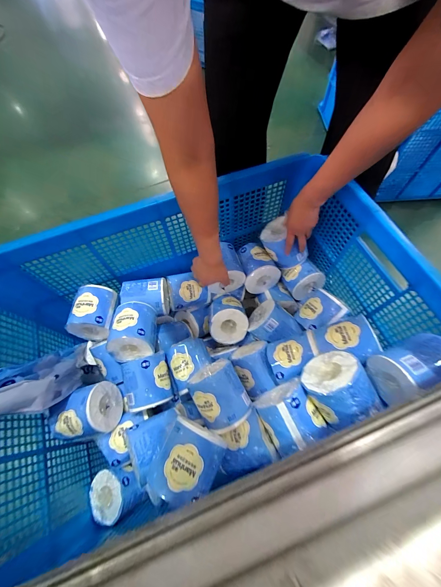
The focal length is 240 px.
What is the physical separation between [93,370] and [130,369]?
0.315 metres

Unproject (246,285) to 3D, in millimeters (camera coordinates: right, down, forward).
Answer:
(74, -22, 688)

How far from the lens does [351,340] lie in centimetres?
47.6

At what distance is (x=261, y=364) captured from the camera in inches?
22.26

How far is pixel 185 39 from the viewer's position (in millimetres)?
232

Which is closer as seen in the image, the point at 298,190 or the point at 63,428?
the point at 63,428

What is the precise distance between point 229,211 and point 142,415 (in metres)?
0.526

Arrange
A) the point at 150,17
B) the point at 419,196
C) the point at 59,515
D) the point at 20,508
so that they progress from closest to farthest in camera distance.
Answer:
the point at 150,17, the point at 20,508, the point at 59,515, the point at 419,196

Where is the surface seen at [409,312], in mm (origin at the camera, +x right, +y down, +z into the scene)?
(359, 36, 466)

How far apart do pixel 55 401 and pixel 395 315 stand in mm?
707

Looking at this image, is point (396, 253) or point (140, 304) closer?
point (396, 253)

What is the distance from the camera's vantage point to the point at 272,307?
0.620m

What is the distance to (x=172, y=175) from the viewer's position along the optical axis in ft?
1.204

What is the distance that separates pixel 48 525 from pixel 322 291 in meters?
0.735

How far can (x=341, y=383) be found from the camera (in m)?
0.403

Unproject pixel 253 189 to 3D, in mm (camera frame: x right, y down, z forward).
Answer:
(77, -242, 566)

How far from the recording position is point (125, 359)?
1.878 feet

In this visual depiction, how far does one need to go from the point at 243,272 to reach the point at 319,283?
0.228 metres

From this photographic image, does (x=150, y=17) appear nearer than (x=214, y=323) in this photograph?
Yes

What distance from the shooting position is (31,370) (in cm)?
48.2

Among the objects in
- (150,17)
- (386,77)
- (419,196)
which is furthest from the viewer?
(419,196)

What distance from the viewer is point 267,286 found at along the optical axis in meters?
0.705

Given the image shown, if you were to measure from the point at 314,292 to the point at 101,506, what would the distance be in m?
0.726
